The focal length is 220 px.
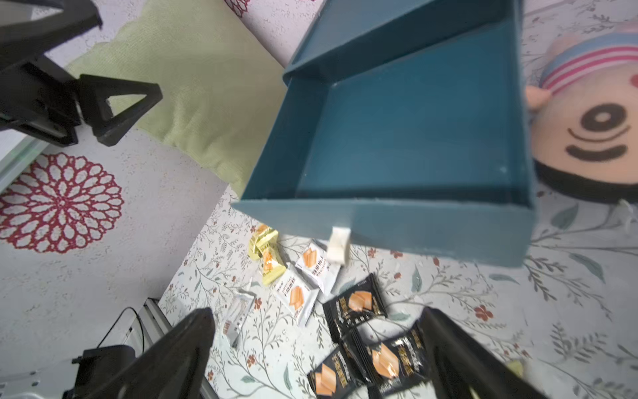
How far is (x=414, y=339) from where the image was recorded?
0.775 ft

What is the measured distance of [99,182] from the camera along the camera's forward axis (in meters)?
0.551

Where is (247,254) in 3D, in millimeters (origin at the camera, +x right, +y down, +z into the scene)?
(-150, 120, 484)

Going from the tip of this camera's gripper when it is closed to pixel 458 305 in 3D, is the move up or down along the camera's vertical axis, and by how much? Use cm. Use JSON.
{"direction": "down", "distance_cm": 6.1}

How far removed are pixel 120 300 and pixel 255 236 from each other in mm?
460

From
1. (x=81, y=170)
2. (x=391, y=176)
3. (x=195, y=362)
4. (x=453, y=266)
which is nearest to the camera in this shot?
(x=195, y=362)

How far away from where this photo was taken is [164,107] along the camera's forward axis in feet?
1.563

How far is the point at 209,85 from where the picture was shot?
0.517m

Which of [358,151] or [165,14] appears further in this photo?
[165,14]

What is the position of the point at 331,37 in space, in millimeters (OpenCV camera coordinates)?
(15, -146, 221)

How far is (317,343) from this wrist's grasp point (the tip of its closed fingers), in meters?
0.257

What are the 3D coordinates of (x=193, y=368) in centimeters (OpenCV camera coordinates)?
(-4.7, 6.2, 8.6)

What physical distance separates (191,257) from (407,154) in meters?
0.630

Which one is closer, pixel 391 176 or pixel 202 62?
pixel 391 176

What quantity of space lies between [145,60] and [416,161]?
0.551 m

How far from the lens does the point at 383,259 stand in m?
0.316

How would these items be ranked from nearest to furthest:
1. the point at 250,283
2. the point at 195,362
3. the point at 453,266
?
the point at 195,362
the point at 453,266
the point at 250,283

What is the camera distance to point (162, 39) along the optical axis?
0.467m

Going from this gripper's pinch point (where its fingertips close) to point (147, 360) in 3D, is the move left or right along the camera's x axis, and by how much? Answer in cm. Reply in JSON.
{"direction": "left", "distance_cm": 5.1}

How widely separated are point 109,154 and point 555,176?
828 millimetres

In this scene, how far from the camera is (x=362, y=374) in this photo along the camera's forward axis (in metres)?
0.249

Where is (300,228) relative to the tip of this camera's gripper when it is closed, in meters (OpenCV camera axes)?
(-0.013, -0.026, 0.088)

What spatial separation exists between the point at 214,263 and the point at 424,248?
52.6 centimetres

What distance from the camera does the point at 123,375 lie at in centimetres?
6.1

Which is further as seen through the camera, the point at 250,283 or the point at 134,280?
the point at 134,280

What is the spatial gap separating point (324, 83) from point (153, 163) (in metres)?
0.595

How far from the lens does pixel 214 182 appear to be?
2.491 feet
